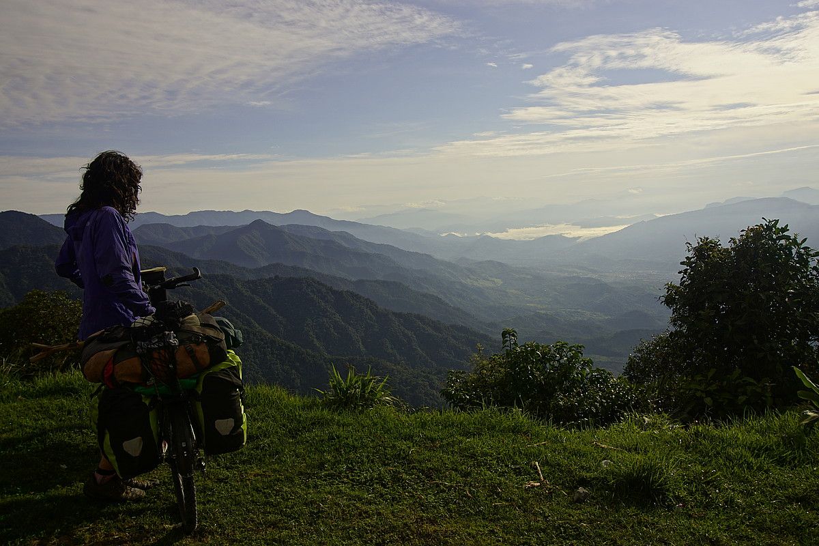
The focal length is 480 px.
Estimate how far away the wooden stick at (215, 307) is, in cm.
456.2
